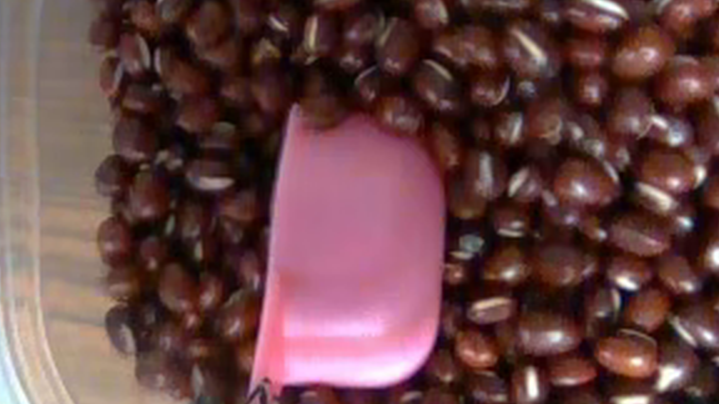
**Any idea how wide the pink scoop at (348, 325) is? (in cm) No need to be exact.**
2 cm

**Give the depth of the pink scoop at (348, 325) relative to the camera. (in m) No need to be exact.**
0.11 m

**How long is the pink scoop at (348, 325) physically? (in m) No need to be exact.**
0.04 m

